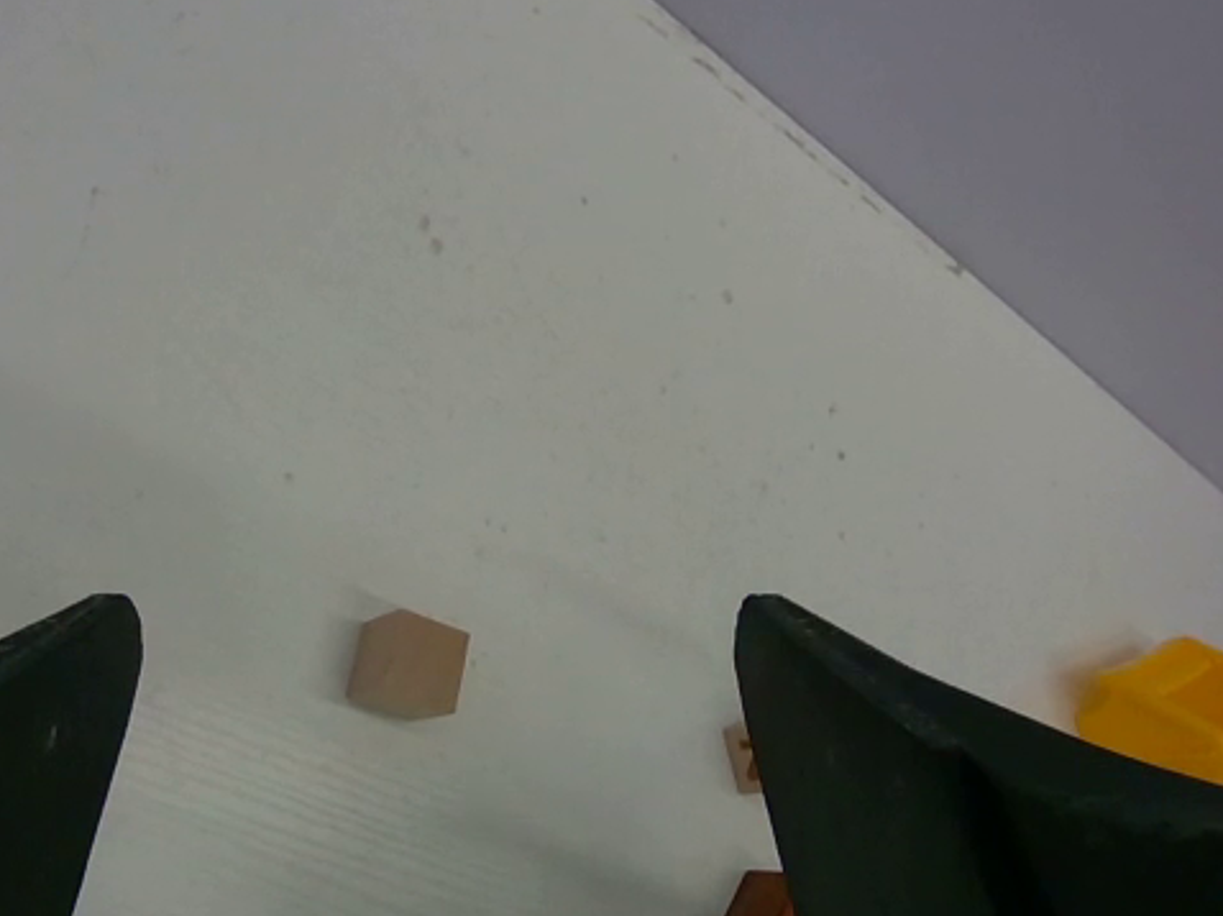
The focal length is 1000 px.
<question>Let's figure out how wide the cube is. Report lengths in cm. Leave out the unit.</question>
<answer>4.0</answer>
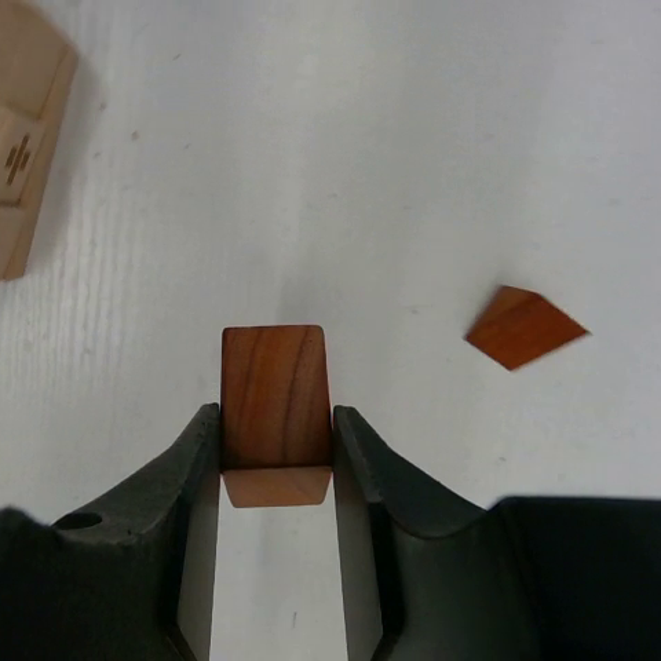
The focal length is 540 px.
<question>Let's figure out how wide the reddish-brown wedge is. Report lengths in cm. Leave out the unit.</question>
<answer>3.4</answer>
